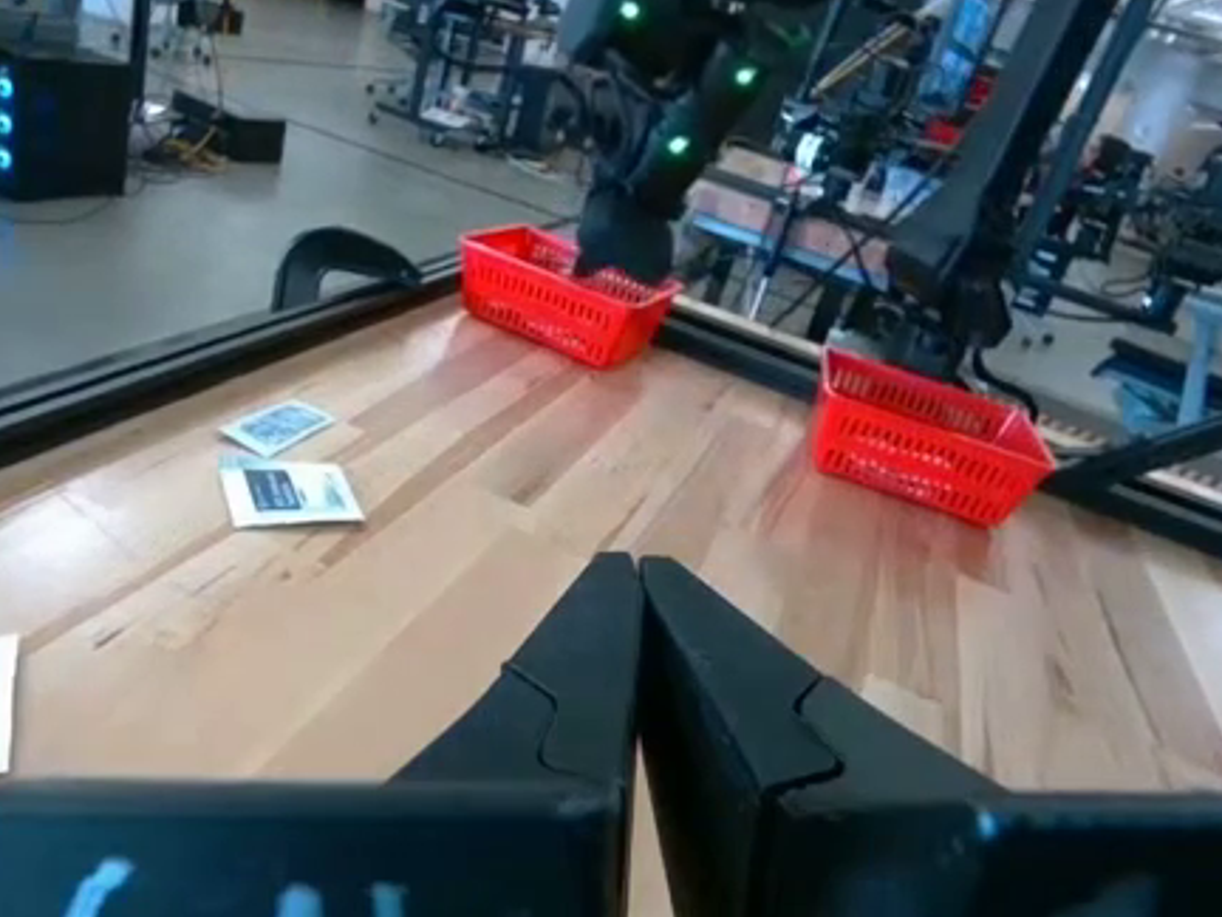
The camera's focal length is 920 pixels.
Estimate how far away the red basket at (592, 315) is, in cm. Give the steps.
Physical span ≈ 15.3 cm
Edge pixels: (462, 257), (654, 333)
Span in pixels = √((654 - 462)² + (333 - 257)²) = 206 px
Depth = focal length × physical span / span in pixels = 920 × 15.3 / 206 = 68.3 cm
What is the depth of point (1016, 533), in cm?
58.9
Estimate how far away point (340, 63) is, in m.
4.245
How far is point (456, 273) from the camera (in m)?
0.722
